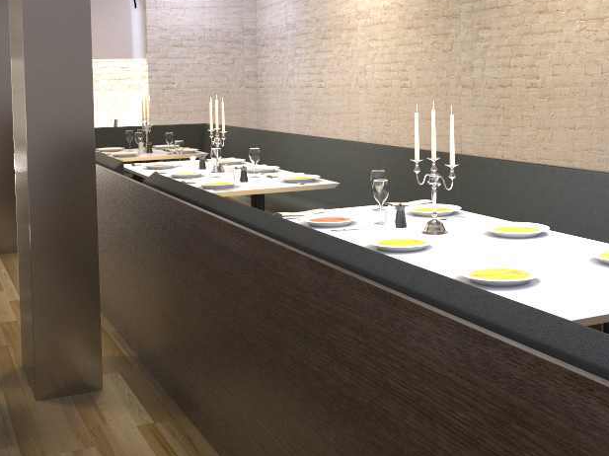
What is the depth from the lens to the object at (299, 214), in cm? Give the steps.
Opposite edges: (274, 214), (326, 211)
True size across the line of sight ≈ 29.0 cm
Apparent size = √((326 - 274)² + (214 - 211)²) = 52 px
Focal length ≈ 870 px
Depth = focal length · true size / apparent size = 870 · 29.0 / 52 = 485.2 cm
